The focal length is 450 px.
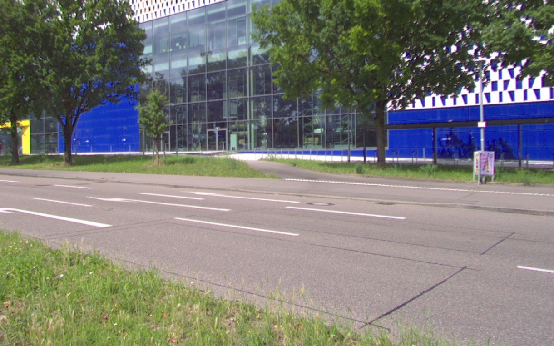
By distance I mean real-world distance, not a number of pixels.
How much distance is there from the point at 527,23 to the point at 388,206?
1115cm

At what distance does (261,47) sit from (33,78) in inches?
728

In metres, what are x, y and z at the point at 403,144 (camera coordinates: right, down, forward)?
(9.77, -2.23, 37.22)

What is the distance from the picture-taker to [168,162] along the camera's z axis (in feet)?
99.7

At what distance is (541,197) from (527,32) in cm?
755

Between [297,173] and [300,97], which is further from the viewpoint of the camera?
[300,97]

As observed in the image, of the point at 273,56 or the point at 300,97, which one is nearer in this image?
the point at 273,56

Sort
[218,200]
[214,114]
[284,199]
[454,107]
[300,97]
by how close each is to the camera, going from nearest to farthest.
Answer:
1. [218,200]
2. [284,199]
3. [300,97]
4. [454,107]
5. [214,114]

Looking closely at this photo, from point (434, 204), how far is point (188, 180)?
11.8 m

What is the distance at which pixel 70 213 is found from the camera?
31.8 ft

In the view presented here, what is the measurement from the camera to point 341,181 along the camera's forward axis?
1959 cm

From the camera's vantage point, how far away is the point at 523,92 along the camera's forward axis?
33113mm

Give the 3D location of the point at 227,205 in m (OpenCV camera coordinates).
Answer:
(-1.37, 0.85, 12.45)

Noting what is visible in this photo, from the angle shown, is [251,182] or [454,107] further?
[454,107]

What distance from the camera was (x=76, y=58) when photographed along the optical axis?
3399 cm

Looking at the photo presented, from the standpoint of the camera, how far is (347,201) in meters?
14.6

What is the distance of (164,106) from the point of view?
28814 millimetres

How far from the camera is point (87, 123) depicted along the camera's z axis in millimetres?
56860

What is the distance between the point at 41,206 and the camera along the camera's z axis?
35.7ft

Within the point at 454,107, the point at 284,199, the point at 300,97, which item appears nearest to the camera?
the point at 284,199

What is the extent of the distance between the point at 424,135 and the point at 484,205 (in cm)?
2460

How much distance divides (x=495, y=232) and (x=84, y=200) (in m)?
10.00

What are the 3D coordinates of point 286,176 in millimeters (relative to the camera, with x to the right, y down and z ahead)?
(414, 168, 21777)
